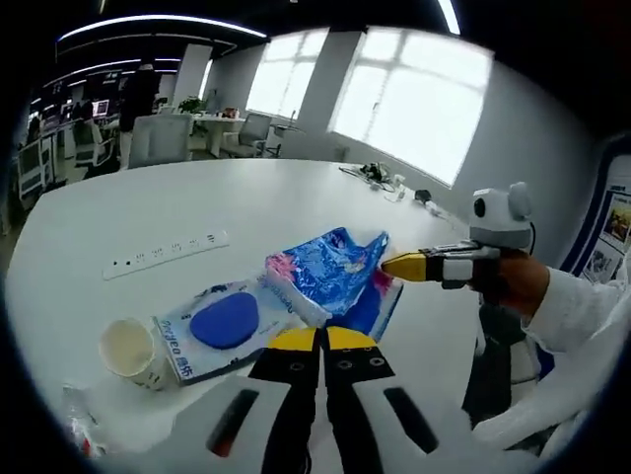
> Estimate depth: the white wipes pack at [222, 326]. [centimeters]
24.3 centimeters.
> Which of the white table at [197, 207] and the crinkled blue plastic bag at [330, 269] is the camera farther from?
The white table.
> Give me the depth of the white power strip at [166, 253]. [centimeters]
32.3 centimeters.
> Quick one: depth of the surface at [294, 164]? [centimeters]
111.2 centimeters.
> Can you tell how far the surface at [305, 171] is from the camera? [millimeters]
1049 millimeters.
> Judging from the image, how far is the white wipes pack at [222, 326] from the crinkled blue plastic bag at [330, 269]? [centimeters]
18.8 centimeters.
